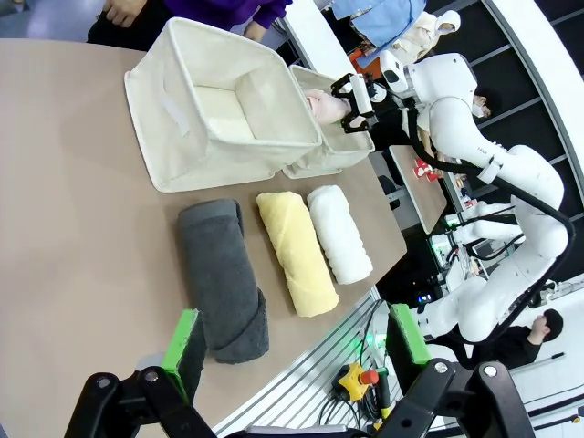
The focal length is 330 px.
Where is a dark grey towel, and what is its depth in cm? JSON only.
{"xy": [221, 278], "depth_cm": 38.8}
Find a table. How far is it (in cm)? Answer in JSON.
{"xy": [74, 229], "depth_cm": 32.1}
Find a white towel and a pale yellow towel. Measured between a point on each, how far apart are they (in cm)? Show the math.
White towel: at (338, 233), depth ≈ 66.2 cm
Pale yellow towel: at (294, 251), depth ≈ 53.8 cm
Offset in the image plane ≈ 9.3 cm
Depth offset = 66.2 - 53.8 = 12.4 cm
Distance = √(offset in the image plane² + depth offset²) = √(9.3² + 12.4²) = 15.5 cm
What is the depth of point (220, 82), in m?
0.595
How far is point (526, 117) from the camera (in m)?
3.305
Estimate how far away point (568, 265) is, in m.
2.874
